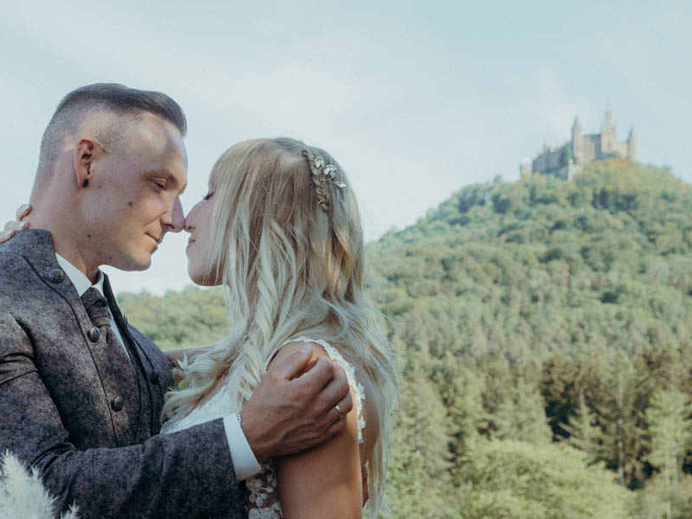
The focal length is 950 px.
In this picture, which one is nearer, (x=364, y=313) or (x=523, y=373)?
(x=364, y=313)

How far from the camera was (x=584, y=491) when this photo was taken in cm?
4309

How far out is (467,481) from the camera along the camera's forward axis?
4453 centimetres

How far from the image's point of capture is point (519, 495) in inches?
1682

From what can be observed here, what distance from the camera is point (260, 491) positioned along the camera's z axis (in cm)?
250

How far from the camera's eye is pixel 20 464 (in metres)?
1.93

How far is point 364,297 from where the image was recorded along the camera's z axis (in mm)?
2882

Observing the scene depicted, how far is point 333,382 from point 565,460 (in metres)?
43.6

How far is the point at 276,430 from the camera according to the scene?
7.31ft

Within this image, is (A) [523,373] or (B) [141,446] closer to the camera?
(B) [141,446]

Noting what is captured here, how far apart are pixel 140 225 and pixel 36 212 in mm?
315

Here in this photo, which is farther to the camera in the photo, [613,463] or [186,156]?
[613,463]

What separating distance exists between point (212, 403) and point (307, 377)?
1.77 ft

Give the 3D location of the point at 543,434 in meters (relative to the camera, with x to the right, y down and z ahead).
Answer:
(10.46, 9.31, 49.85)

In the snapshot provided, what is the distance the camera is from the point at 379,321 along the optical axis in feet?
9.39

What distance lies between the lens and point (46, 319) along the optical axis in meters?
2.46

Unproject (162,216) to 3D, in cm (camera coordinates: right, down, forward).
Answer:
(-59, -14, 306)

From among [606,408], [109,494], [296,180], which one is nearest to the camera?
[109,494]

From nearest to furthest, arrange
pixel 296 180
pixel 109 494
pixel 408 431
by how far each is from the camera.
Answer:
1. pixel 109 494
2. pixel 296 180
3. pixel 408 431

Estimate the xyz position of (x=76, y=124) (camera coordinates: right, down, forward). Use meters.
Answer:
(-0.84, -0.42, 2.98)

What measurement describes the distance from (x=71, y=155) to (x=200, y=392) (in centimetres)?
84

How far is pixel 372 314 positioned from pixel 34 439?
110 centimetres

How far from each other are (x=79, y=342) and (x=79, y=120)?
2.63 ft
